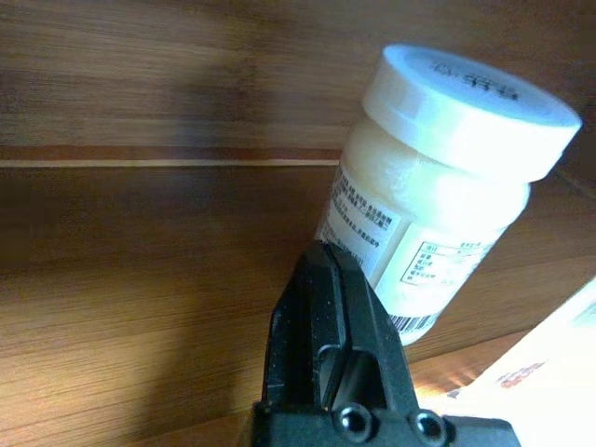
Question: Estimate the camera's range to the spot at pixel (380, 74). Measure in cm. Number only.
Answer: 9.4

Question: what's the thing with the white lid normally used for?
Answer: storing food or other contents

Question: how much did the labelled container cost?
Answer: Can't tell what it cost from the photo.

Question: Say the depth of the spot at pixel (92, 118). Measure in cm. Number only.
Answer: 20.2

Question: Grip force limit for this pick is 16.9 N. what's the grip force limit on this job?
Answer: 16.9 N

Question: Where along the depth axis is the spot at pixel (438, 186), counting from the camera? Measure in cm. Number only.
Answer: 10.0

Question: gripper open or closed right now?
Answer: looks closed or nearly closed

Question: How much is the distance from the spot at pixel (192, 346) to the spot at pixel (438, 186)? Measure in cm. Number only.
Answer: 10.5

